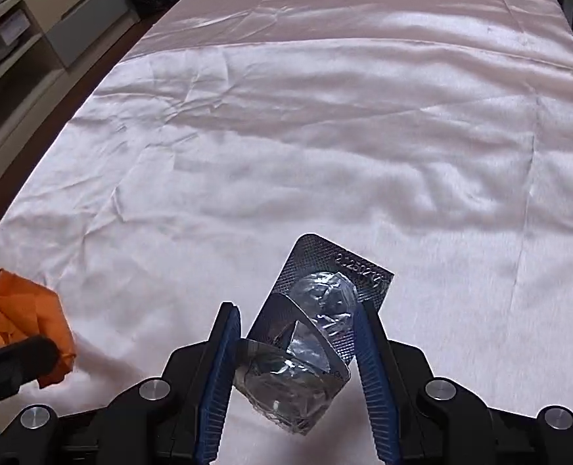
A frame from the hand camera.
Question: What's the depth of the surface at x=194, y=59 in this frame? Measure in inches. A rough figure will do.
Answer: approximately 16 inches

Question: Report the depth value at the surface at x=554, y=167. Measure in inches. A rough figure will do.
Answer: approximately 9 inches

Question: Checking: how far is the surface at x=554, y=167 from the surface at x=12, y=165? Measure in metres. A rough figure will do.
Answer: approximately 1.57 metres

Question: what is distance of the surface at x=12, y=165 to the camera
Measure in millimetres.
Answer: approximately 1232 millimetres

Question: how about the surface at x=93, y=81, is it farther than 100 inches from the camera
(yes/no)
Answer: no

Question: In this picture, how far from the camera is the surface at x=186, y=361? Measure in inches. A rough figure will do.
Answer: approximately 4 inches

